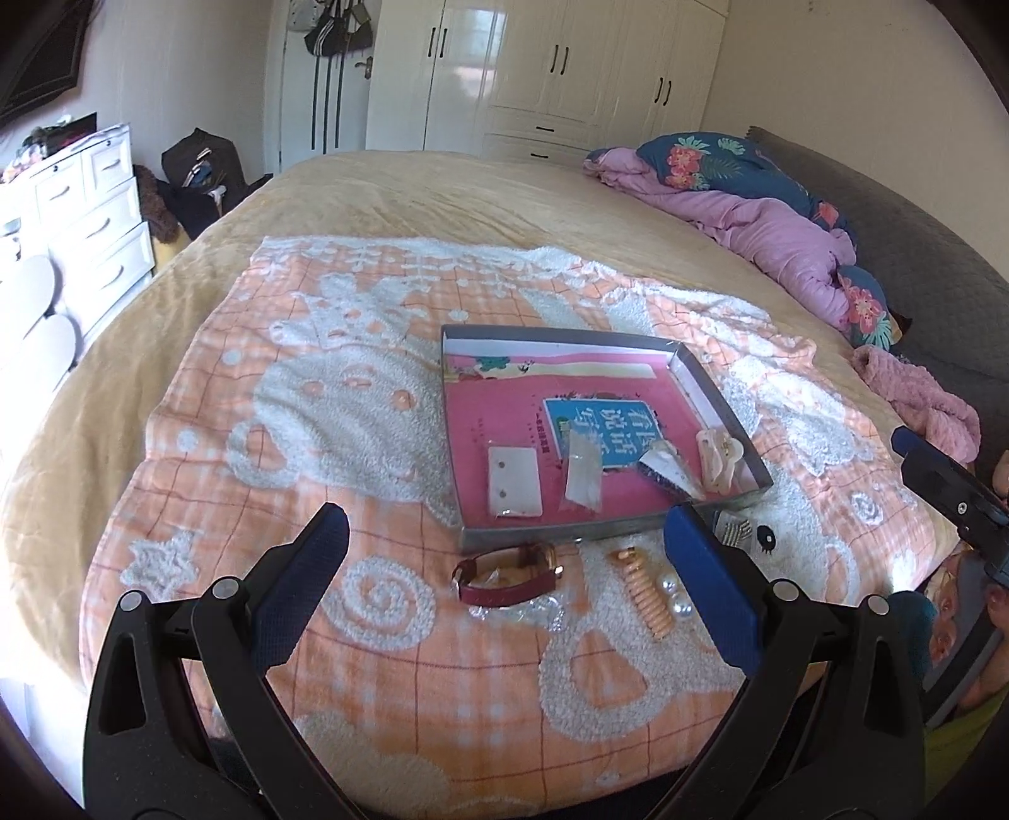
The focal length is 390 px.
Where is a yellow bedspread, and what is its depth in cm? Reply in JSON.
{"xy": [441, 188], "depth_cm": 93.2}
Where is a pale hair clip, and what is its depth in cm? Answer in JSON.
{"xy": [719, 458], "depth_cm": 32.6}
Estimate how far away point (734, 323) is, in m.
0.623
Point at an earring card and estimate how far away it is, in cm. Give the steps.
Pixel: (514, 480)
Endpoints: (487, 481), (540, 481)
Span in the image = 540 - 487 = 53 px
Actual span ≈ 4.2 cm
Depth = focal length · actual span / span in the image = 390 · 4.2 / 53 = 30.9 cm
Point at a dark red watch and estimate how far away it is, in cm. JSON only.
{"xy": [507, 574], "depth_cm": 24.7}
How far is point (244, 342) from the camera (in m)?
0.362
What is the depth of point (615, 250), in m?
0.787
